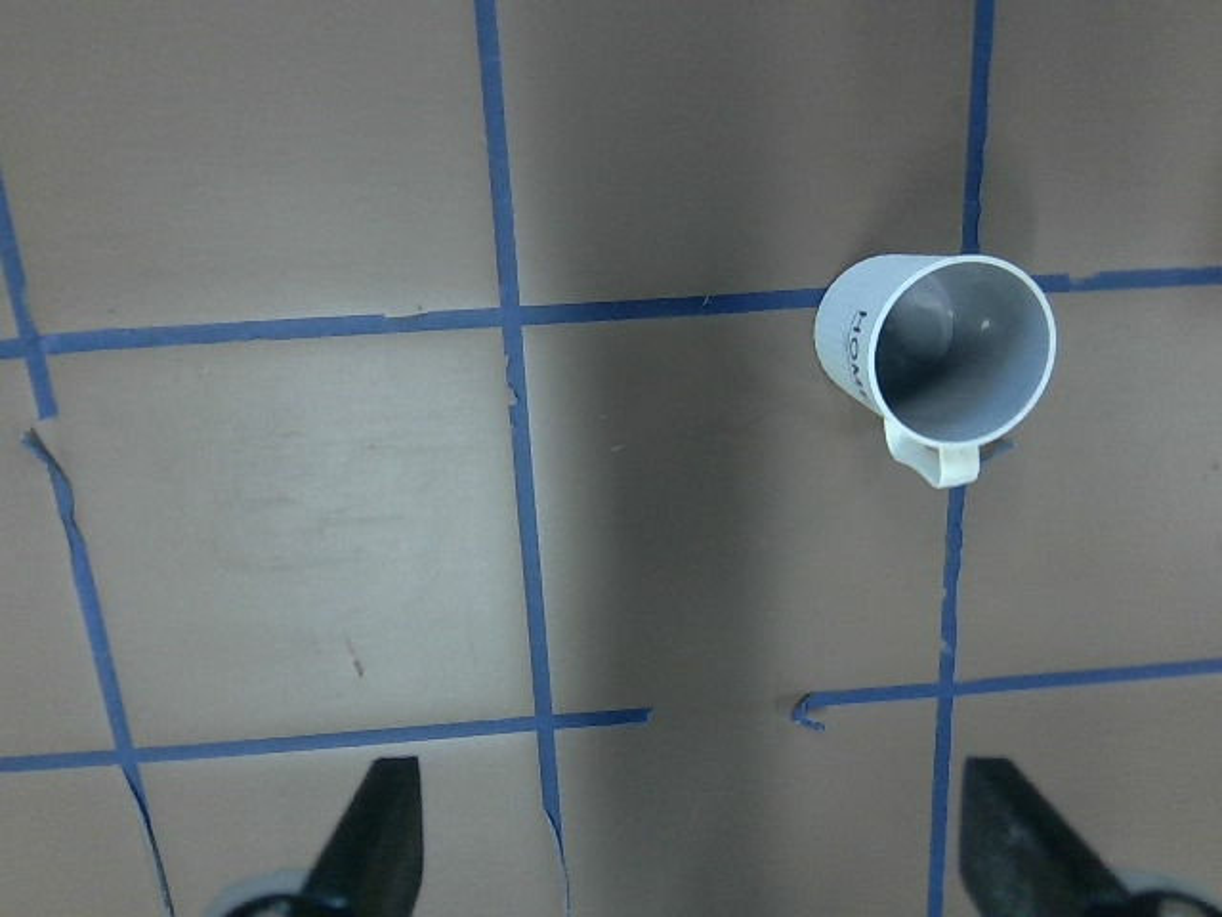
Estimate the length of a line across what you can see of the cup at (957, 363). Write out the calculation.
Real size ≈ 11.0 cm
Edge pixels: (844, 272), (1024, 417)
Size in pixels = √((1024 - 844)² + (417 - 272)²) = 231 px
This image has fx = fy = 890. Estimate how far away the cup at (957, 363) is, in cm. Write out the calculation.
Distance = focal length × real size / size in pixels = 890 × 11.0 / 231 = 42.4 cm
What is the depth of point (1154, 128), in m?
0.450
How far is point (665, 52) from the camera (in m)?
0.426
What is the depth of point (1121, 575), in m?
0.517
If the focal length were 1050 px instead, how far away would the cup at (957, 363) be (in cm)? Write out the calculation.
Distance = focal length × real size / size in pixels = 1050 × 11.0 / 231 = 50.0 cm
